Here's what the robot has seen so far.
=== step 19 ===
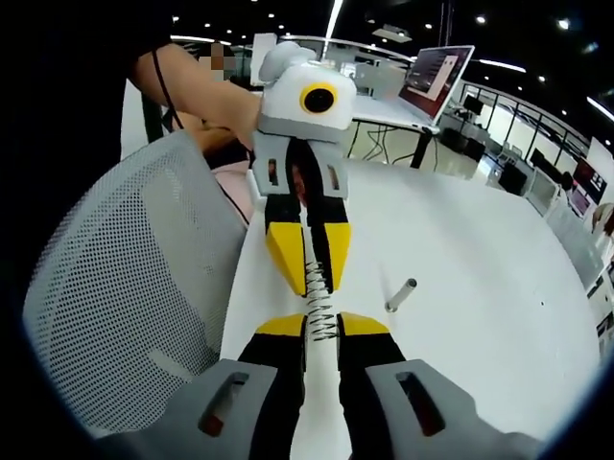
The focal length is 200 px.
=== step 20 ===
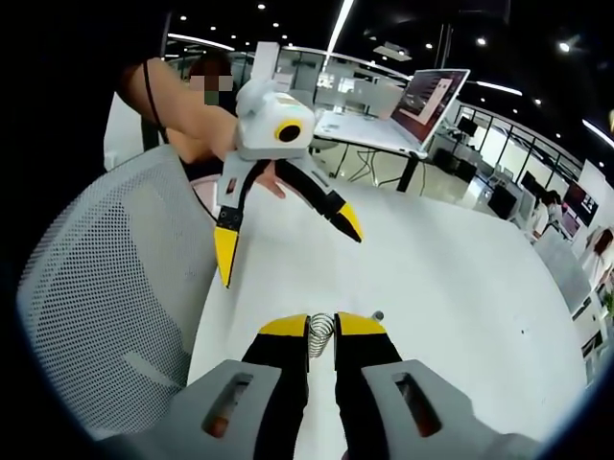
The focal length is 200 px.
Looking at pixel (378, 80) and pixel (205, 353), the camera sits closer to pixel (205, 353).
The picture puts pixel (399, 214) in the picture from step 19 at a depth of three hundred sixty-three millimetres.
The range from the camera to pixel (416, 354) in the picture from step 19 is one hundred seventy-six millimetres.
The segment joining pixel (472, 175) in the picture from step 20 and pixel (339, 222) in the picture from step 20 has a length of five thousand four hundred ninety-seven millimetres.
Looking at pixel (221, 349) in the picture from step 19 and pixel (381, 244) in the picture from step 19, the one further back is pixel (381, 244) in the picture from step 19.
